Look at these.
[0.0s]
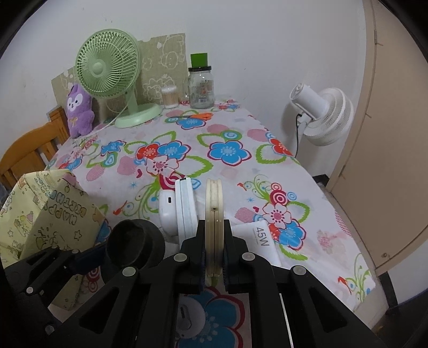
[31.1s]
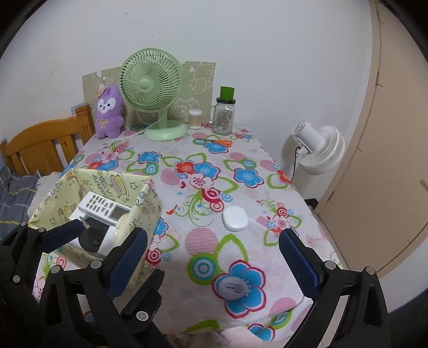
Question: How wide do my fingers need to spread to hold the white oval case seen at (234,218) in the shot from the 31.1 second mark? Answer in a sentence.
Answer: From the image, the width of the white oval case seen at (234,218) in the shot from the 31.1 second mark is estimated at 4.8 centimetres.

